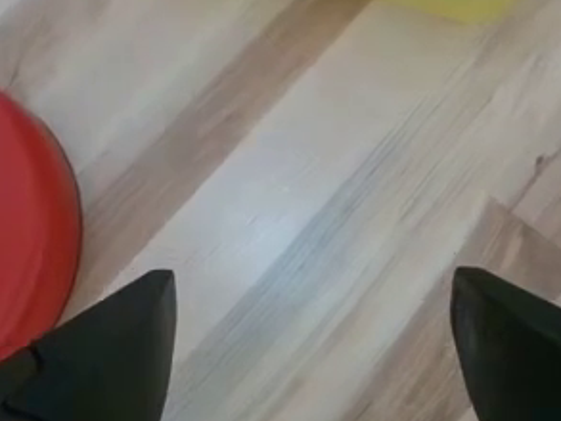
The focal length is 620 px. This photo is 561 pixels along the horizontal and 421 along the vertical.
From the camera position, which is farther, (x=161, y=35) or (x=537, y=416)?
(x=161, y=35)

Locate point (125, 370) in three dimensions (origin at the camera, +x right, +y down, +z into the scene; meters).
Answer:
(-0.020, 0.020, 0.079)

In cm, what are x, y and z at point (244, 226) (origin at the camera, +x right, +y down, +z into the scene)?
(-1.5, 0.6, 24.9)

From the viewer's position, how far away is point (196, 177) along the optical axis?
25.6cm

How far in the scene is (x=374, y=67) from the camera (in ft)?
0.848

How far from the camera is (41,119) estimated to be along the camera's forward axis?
270mm

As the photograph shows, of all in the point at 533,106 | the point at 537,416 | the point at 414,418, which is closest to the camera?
the point at 537,416

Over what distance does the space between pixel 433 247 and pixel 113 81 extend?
0.502 feet

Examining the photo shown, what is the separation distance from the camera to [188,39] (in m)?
0.271

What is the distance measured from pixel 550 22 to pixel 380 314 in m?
0.139

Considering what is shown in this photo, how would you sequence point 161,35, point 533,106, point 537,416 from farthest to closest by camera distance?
1. point 161,35
2. point 533,106
3. point 537,416

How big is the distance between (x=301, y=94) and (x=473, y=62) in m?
0.072

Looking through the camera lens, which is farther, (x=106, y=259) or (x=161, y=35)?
(x=161, y=35)

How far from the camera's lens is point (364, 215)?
245 mm

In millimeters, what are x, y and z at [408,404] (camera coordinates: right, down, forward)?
(46, 70, 228)

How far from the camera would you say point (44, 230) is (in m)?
0.233

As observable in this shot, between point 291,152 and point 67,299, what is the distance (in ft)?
0.357

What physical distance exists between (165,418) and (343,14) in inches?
7.10

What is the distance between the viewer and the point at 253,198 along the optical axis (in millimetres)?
251

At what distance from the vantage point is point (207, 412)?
0.235 m

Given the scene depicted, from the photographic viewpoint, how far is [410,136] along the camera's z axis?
0.250 m

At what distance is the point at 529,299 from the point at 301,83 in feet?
0.600
